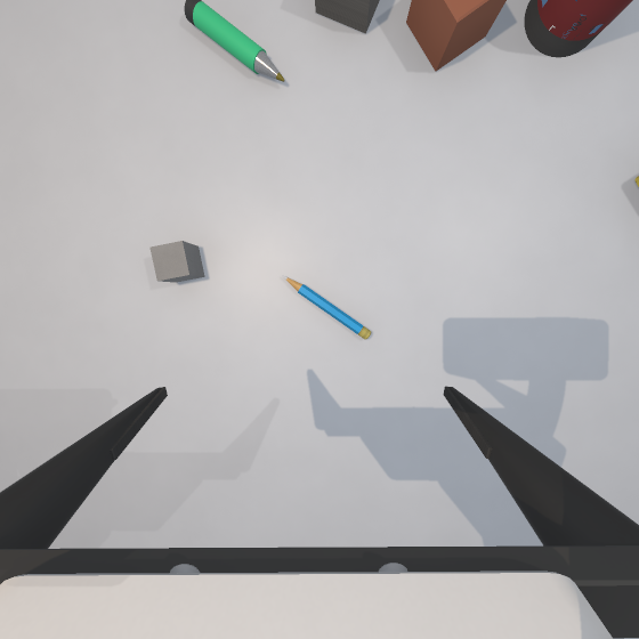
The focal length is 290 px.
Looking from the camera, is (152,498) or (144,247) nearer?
(144,247)

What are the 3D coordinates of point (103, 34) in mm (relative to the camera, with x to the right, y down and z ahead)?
(-179, -236, 242)

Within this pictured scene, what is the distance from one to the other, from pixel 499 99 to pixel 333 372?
0.254 meters

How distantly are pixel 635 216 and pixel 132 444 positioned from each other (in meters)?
0.468

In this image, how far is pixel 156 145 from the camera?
247mm

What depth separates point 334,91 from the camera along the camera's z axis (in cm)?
23.5

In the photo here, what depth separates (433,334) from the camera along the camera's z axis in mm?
247

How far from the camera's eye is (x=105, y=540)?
28.2 centimetres

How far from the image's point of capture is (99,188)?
0.253 meters

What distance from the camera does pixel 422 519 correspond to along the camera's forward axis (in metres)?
0.261

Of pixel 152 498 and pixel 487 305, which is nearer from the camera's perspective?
pixel 487 305

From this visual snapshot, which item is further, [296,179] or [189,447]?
[189,447]

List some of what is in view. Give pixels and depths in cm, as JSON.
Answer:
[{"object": "cube", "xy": [177, 261], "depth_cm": 22.7}, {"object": "marker", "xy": [231, 38], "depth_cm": 22.1}, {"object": "pencil", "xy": [330, 308], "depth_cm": 24.1}]

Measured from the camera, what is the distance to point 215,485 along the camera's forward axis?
0.270m

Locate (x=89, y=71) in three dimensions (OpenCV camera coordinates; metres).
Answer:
(-0.193, -0.208, 0.245)

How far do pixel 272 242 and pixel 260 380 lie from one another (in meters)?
0.121

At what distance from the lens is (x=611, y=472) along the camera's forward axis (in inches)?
9.75

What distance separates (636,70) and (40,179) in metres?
0.489
